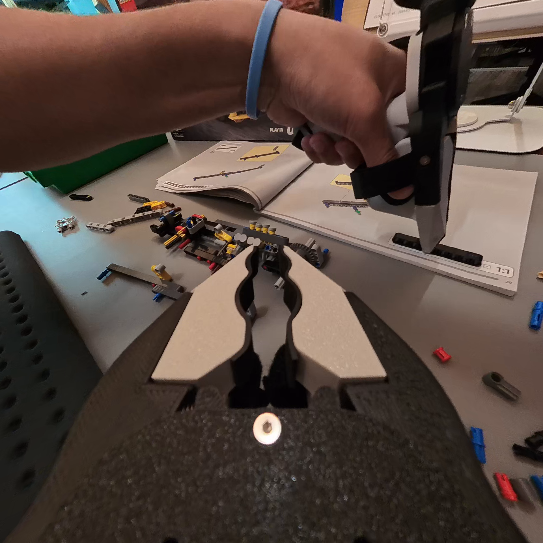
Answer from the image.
Query: Determine whether pixel 491,17 is positioned farther from the camera than pixel 234,527.
(A) Yes
(B) No
Result: A
Query: Relative to the camera, is pixel 528,11 nearer than pixel 131,172?
(A) Yes
(B) No
Result: A
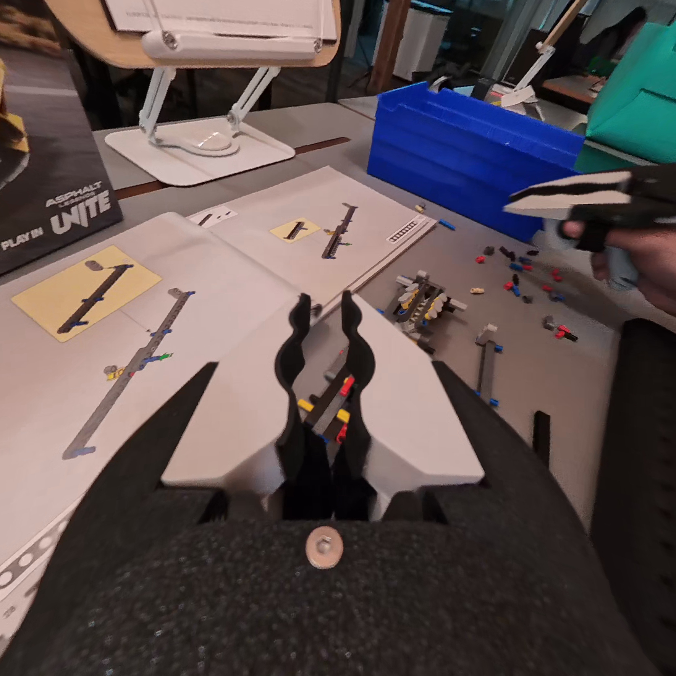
Query: Determine whether pixel 35,345 is positioned farther from the camera than pixel 88,211.
(A) No
(B) Yes
Result: A
Query: Relative to the camera, is pixel 566,459 nearer than pixel 130,86?
(A) No
(B) Yes
Result: B
